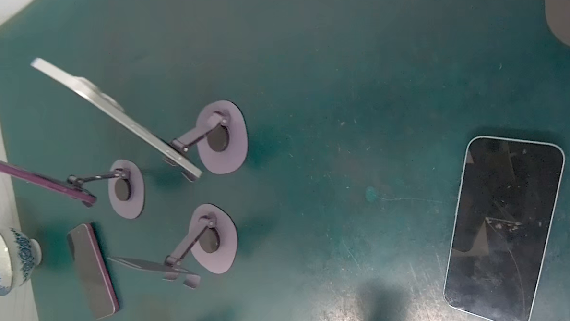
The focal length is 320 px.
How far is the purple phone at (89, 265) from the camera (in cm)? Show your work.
Physical size ≈ 15.4 cm
Opposite edges: (76, 226), (107, 316)
Size in the image = √((107 − 76)² + (316 − 226)²) = 95 px
Depth = focal length × physical size / size in the image = 320 × 15.4 / 95 = 51.9 cm
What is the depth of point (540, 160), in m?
0.262
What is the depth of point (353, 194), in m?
0.340
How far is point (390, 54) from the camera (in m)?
0.312
